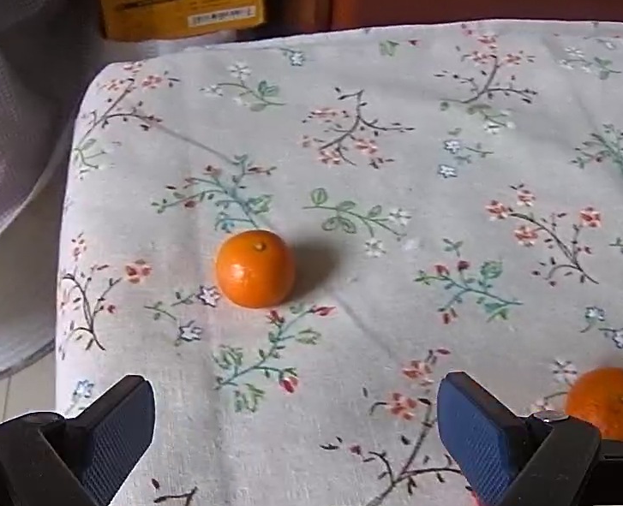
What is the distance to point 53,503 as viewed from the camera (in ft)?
0.241

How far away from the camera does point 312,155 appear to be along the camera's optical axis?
300 mm

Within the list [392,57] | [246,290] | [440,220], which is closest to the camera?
[246,290]

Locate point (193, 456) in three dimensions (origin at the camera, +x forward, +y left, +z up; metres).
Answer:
(0.203, 0.039, -0.068)

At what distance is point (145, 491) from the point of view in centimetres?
19.2

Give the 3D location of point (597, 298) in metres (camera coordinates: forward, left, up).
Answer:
(0.254, -0.122, -0.020)

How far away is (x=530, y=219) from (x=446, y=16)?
148mm

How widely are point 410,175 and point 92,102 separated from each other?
0.549 feet

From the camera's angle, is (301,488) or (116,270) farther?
(116,270)

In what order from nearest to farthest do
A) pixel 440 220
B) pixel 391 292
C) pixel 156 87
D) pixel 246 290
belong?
1. pixel 246 290
2. pixel 391 292
3. pixel 440 220
4. pixel 156 87

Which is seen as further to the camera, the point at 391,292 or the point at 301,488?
the point at 391,292

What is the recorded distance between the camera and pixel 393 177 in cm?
29.4

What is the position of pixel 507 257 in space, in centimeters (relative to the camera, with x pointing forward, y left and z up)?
(26.7, -8.4, -0.2)

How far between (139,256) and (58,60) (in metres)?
0.286

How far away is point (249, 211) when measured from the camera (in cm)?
27.5

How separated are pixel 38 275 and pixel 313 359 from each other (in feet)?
1.276

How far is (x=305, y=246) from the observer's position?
26.6cm

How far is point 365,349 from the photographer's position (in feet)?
0.775

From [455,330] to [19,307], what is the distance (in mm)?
437

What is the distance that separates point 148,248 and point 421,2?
215 mm

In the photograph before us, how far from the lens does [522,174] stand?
0.299 metres

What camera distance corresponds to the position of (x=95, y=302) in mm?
239
